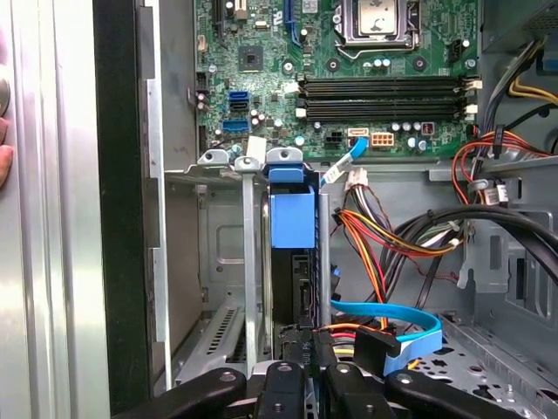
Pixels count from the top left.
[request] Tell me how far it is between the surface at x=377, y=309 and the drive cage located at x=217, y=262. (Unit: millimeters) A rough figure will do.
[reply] 166
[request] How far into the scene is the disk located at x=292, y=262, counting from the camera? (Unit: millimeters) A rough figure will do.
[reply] 174
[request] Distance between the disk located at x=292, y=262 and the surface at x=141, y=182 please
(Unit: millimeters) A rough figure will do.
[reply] 81
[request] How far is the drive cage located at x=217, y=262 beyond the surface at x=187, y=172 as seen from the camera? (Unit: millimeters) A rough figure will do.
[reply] 151
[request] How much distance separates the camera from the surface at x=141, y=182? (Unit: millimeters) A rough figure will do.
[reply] 153
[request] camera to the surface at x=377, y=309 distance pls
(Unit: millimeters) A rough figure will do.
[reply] 213
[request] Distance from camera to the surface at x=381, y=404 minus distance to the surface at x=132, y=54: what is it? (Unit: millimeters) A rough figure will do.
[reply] -65
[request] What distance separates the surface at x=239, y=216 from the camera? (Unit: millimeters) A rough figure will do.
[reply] 327
